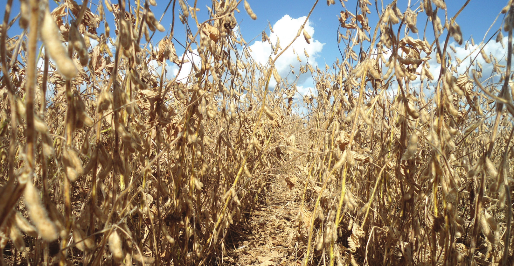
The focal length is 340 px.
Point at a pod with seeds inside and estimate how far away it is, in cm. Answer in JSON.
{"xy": [56, 46], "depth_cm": 21.8}
